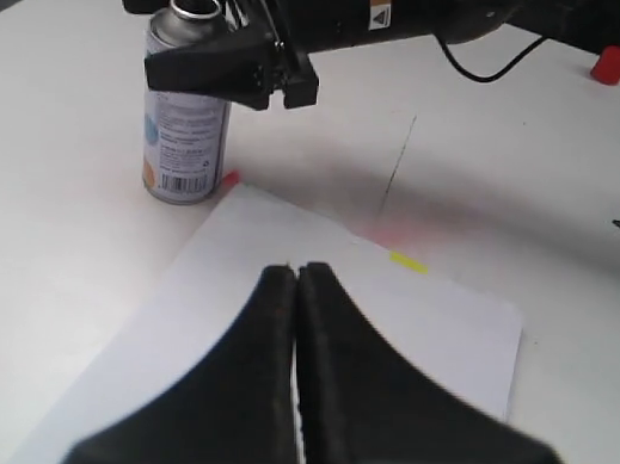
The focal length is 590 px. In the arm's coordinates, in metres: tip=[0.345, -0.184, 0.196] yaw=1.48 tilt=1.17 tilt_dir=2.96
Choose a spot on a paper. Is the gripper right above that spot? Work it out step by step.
Paper: at (390, 321)
Spot straight below the gripper: below the image
Error right in the image ≈ 0.117 m
Error up in the image ≈ 0.154 m
Image right, in the arm's axes = (cos(yaw), sin(yaw)) = (cos(1.48), sin(1.48)) = (0.091, 0.996)
Image up, in the arm's axes = (-sin(yaw), cos(yaw)) = (-0.996, 0.091)
Move = error right * image right + error up * image up = 0.117 * (0.091, 0.996) + 0.154 * (-0.996, 0.091) = (-0.143, 0.131) m
Target = tip + move = (0.345, -0.184) + (-0.143, 0.131) = (0.202, -0.053) m
Length of the move = sqrt((-0.143)^2 + 0.131^2) = 0.194 m
Lined up (within 0.02 m)? 0.194 >= 0.02, so no
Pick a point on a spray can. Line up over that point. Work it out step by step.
Spray can: at (188, 142)
Spot straight below the gripper: below the image
Error right in the image ≈ -0.037 m
Error up in the image ≈ 0.236 m
Image right, in the arm's axes = (cos(yaw), sin(yaw)) = (cos(1.48), sin(1.48)) = (0.091, 0.996)
Image up, in the arm's axes = (-sin(yaw), cos(yaw)) = (-0.996, 0.091)
Move = error right * image right + error up * image up = -0.037 * (0.091, 0.996) + 0.236 * (-0.996, 0.091) = (-0.238, -0.015) m
Target = tip + move = (0.345, -0.184) + (-0.238, -0.015) = (0.107, -0.199) m
Length of the move = sqrt((-0.238)^2 + (-0.015)^2) = 0.238 m
Lined up before moving (within 0.02 m)? 0.238 >= 0.02, so no
